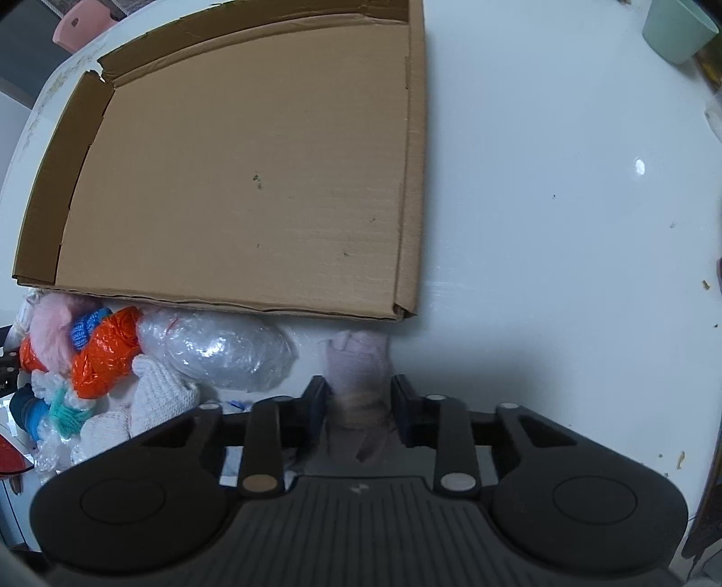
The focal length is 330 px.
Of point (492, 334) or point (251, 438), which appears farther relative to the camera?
point (492, 334)

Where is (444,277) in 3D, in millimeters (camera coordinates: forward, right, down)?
(145, 36, -16)

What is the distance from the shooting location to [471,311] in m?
0.144

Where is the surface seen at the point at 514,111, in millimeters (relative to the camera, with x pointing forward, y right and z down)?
(135, 80, -108)

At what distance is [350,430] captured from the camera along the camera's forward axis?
123mm

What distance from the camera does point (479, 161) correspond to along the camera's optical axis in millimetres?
141

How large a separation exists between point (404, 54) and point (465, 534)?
0.166 meters

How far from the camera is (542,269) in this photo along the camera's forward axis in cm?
13.8

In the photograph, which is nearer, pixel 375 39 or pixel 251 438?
pixel 251 438

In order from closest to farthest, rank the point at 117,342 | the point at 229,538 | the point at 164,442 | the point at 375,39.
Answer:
the point at 229,538, the point at 164,442, the point at 375,39, the point at 117,342

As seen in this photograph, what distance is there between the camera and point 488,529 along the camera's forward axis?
1.67 inches

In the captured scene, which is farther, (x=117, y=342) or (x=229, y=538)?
(x=117, y=342)

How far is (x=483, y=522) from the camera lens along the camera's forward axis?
0.145 feet

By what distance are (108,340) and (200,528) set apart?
157mm

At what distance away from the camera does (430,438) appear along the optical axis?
9.3cm

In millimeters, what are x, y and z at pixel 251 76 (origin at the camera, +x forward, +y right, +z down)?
(120, -56, -116)

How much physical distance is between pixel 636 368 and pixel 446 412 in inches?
5.21

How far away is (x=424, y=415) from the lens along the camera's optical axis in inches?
3.76

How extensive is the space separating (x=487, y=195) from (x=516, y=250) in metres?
0.030

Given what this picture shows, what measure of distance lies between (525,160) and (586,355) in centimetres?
10.3

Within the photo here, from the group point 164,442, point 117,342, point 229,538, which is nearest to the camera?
point 229,538

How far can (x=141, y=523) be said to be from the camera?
37mm

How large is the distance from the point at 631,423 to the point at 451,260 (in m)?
0.140
